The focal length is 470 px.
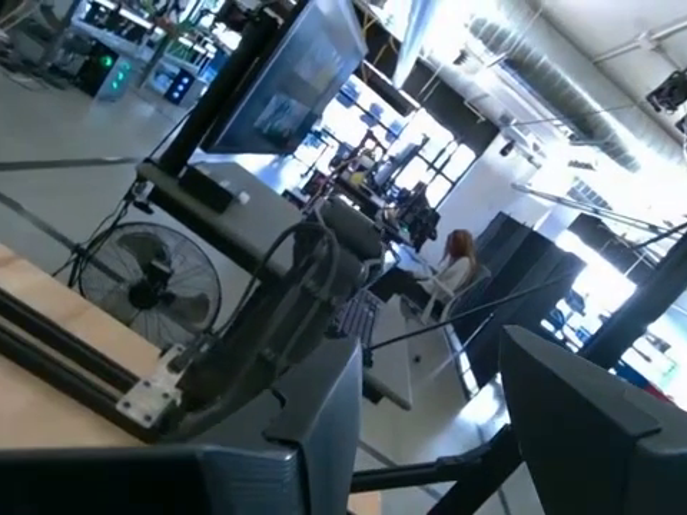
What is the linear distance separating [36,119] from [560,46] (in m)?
4.132

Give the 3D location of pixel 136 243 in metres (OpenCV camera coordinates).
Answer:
(-0.792, -0.052, 1.858)

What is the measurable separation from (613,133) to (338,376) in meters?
4.833

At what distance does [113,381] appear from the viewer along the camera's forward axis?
640 mm

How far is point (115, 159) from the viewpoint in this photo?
3559 mm

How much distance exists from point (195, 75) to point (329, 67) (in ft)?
15.492

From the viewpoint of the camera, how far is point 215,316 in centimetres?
188.0

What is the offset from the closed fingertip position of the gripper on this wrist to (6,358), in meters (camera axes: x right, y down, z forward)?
(-0.423, 0.101, 0.480)

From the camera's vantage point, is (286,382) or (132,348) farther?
(132,348)

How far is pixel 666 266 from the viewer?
538 mm

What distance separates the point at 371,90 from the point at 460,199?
153.8cm

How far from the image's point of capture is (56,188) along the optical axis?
271.0cm

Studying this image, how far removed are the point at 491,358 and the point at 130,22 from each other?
4659 millimetres

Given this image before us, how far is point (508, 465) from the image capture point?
1.977 ft

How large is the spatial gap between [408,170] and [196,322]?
3.703m

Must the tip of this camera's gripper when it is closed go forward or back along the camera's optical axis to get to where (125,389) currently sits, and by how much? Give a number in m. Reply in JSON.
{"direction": "forward", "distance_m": 0.535}

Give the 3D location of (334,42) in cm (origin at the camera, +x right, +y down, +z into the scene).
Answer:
(-2.0, -51.1, 110.7)

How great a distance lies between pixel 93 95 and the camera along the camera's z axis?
442.7 cm

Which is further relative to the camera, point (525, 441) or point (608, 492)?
point (525, 441)

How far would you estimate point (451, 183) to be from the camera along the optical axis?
199.76 inches

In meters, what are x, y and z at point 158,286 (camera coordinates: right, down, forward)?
(-0.713, 0.114, 1.860)

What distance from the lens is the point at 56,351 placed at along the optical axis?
0.630 m

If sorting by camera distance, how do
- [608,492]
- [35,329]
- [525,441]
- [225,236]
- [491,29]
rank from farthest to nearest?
[491,29]
[225,236]
[35,329]
[525,441]
[608,492]

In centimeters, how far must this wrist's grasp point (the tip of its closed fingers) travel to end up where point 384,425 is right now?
298.4

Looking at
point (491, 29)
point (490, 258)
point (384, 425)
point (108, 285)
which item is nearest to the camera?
point (108, 285)

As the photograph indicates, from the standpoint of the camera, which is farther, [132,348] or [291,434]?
[132,348]

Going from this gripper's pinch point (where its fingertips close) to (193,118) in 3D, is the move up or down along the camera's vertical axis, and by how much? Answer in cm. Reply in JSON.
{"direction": "up", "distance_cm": 29.9}
